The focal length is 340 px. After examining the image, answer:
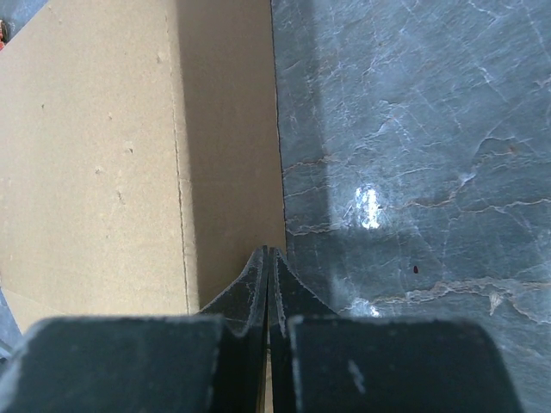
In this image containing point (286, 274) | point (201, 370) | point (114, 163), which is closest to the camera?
point (201, 370)

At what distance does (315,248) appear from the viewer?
0.539 feet

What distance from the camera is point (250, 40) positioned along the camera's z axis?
15.8cm

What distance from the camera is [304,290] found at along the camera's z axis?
94 millimetres

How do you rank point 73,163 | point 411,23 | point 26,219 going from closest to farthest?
point 411,23 < point 73,163 < point 26,219

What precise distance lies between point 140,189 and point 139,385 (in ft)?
0.411

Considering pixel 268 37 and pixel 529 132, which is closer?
pixel 529 132

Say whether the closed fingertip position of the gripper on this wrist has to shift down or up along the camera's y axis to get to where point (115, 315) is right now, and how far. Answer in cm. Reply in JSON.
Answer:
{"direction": "down", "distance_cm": 3.3}

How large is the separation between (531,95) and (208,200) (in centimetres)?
11.8

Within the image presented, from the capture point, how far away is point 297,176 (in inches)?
6.61

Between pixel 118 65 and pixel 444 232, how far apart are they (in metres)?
0.155

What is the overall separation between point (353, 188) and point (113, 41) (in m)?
0.126

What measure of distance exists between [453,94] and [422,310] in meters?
0.085

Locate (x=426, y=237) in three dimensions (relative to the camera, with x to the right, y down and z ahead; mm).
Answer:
(60, 12, 133)

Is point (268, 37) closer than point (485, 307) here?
No

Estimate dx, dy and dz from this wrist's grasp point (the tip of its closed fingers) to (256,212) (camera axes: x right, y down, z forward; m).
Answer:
(-0.006, -0.018, 0.005)

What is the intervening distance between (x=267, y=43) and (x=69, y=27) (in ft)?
0.340

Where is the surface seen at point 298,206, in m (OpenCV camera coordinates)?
(0.012, -0.001, 0.169)

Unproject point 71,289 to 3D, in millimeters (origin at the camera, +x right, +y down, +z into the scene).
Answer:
(-121, 49, 198)

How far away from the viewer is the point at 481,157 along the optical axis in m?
0.120

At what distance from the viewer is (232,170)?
0.470ft

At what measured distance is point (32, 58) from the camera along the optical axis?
206mm

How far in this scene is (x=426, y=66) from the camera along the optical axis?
12.8cm

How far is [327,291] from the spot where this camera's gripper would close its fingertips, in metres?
0.036

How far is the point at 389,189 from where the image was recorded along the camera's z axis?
0.141 metres

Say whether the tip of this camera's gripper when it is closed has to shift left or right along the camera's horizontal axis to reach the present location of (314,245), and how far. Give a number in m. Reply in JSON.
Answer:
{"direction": "right", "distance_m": 0.022}

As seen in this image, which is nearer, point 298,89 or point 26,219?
point 298,89
